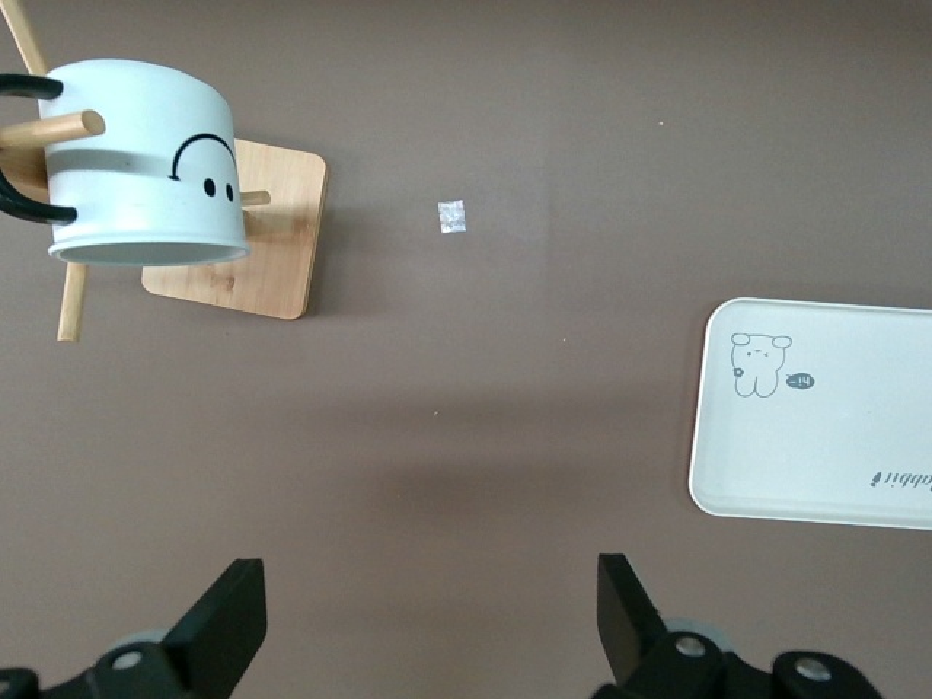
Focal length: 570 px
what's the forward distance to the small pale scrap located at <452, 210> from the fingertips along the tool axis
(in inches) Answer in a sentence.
The along-axis distance from the fingertips to the small pale scrap located at <452, 210> works out to 15.8 in.
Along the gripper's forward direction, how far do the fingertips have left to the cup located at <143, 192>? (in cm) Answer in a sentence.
Measured along the approach axis, the fingertips are short of the cup located at <143, 192> by 11.4 cm.
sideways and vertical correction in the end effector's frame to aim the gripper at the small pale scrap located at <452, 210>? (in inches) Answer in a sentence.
In the gripper's own frame, pointing the fingers straight at the small pale scrap located at <452, 210> calls for a shift of 0.3 in to the left and 6.7 in up.
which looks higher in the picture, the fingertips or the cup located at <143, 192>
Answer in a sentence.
In the picture, the cup located at <143, 192> appears higher than the fingertips.
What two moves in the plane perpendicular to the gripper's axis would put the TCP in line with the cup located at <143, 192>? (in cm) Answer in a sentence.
In gripper coordinates, pointing the fingers straight at the cup located at <143, 192> calls for a shift of 14.6 cm to the left and 13.0 cm up.
